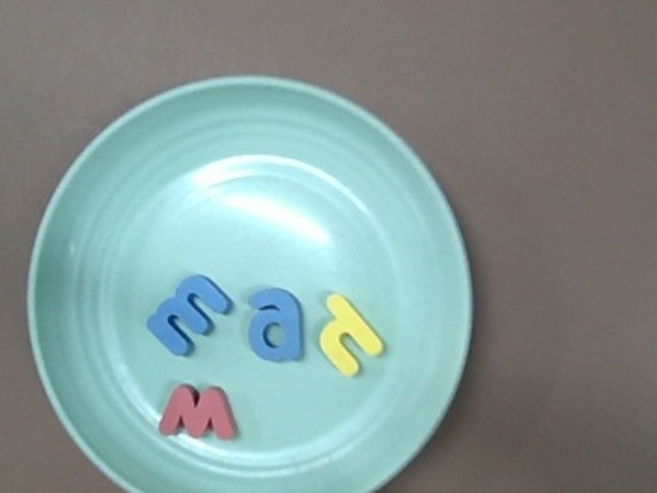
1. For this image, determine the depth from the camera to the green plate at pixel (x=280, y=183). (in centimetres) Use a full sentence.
Looking through the camera, the green plate at pixel (x=280, y=183) is about 34 cm away.
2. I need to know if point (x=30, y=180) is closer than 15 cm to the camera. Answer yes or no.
no
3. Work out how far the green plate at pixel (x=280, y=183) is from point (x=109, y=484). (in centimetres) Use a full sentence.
From the green plate at pixel (x=280, y=183) to point (x=109, y=484) it is 17 cm.
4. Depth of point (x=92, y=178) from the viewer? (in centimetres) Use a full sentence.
Relative to the camera, point (x=92, y=178) sits at a depth of 34 cm.
